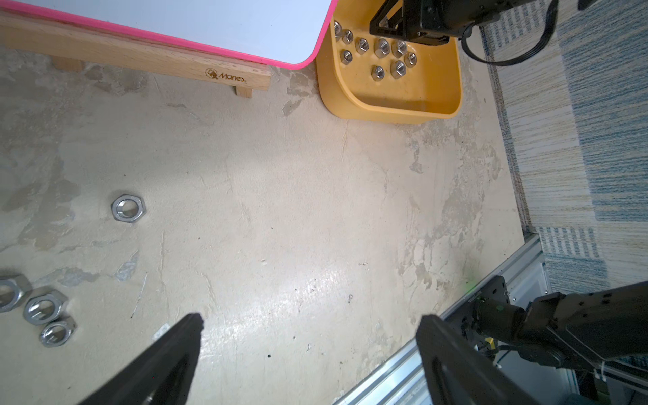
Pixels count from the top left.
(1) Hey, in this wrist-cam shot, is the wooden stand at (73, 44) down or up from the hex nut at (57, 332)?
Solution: up
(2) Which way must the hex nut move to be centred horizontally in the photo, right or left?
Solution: right
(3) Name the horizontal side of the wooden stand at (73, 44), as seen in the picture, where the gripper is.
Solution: right
